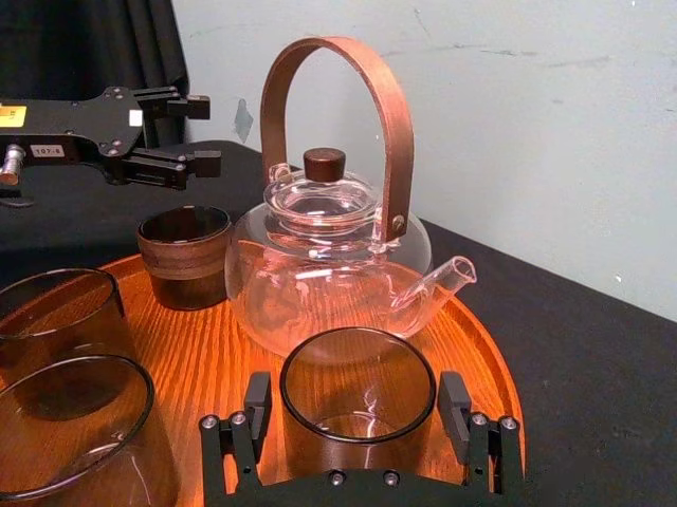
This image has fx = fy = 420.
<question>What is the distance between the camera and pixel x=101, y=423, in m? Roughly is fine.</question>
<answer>about 0.21 meters</answer>
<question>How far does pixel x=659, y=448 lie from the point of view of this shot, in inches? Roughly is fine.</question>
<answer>about 9 inches</answer>
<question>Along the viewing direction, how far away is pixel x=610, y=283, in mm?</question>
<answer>about 350 millimeters</answer>
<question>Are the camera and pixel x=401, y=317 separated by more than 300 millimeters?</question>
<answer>no</answer>
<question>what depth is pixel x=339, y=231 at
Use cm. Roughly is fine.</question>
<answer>about 25 centimeters</answer>
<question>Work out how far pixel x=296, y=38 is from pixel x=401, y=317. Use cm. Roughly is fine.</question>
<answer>about 49 centimeters</answer>
